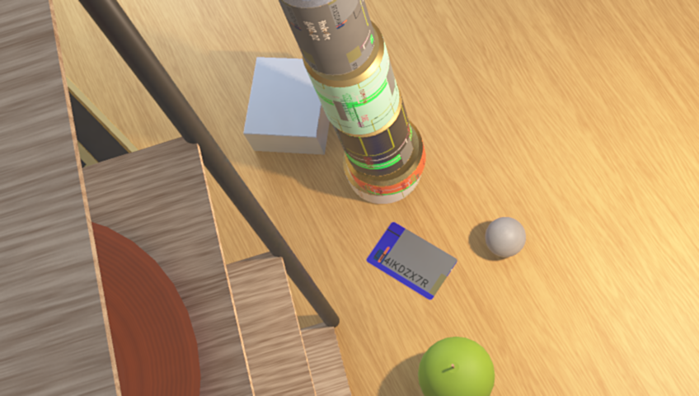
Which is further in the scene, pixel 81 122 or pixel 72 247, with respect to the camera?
pixel 81 122

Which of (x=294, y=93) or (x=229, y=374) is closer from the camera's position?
(x=229, y=374)

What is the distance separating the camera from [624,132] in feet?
3.94

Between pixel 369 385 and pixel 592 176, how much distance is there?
1.079 feet

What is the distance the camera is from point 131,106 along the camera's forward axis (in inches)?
51.89

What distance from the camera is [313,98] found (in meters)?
1.22

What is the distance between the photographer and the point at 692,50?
1.22 meters

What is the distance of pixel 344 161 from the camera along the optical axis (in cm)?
120.9

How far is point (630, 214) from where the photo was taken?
1.17m

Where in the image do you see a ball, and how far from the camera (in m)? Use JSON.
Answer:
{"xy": [505, 237], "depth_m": 1.136}

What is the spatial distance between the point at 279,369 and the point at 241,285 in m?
0.08

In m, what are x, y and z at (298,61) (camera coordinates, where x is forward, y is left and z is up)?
(1.244, 0.058, 0.155)

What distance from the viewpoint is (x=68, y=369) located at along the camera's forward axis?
1.370 ft

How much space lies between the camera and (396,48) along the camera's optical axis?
1.28m

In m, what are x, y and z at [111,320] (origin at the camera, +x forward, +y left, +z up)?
(0.681, 0.148, -0.076)

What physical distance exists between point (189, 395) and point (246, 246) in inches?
23.04

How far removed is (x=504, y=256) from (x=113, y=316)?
1.854 ft
